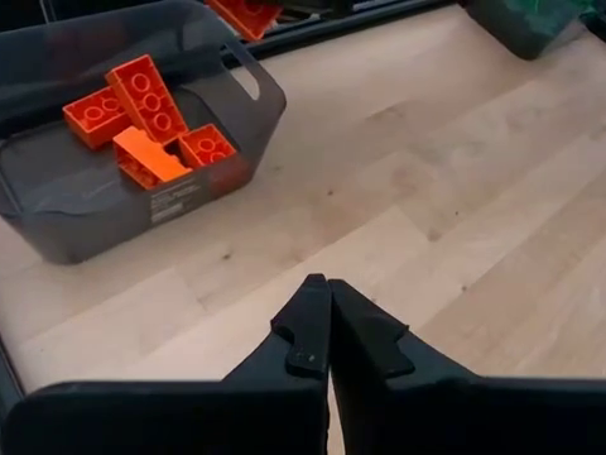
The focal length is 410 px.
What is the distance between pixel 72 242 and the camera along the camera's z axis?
254mm

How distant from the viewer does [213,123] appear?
1.229 feet

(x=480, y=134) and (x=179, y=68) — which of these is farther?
(x=480, y=134)

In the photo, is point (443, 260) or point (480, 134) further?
point (480, 134)

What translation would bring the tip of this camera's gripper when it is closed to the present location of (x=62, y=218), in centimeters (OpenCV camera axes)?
(-14.5, -2.6, 11.9)

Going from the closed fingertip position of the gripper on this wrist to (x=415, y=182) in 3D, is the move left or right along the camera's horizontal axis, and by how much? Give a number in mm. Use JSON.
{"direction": "right", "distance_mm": 103}

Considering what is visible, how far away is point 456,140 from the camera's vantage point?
0.445 m

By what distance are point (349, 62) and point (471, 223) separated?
0.225 m

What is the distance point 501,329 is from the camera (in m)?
0.340

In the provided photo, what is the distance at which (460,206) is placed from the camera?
39.8cm

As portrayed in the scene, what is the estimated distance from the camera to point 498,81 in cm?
52.4

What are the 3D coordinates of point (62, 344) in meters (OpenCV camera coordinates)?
(-0.154, 0.075, 0.252)

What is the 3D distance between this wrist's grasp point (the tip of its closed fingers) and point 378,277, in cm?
23.3

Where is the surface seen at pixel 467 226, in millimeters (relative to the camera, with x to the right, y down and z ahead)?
(154, 0, 387)

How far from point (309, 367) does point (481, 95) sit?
0.519 meters

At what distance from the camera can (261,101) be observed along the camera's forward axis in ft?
1.033

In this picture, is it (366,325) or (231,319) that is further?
(231,319)

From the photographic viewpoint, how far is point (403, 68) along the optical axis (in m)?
0.487

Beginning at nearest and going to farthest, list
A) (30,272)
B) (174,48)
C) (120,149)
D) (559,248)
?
1. (30,272)
2. (120,149)
3. (174,48)
4. (559,248)

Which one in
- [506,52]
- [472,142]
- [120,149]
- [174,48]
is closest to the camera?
[120,149]

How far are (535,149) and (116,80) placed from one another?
0.439 metres

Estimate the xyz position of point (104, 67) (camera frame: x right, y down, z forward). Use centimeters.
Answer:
(-16.1, -12.9, 32.3)

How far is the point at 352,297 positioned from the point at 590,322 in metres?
0.373

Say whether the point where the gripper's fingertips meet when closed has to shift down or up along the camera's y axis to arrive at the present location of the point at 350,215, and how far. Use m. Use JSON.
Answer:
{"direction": "up", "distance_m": 0.031}

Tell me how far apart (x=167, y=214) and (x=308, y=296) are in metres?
0.231

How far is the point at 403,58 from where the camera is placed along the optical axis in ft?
1.631

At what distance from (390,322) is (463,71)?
520 mm
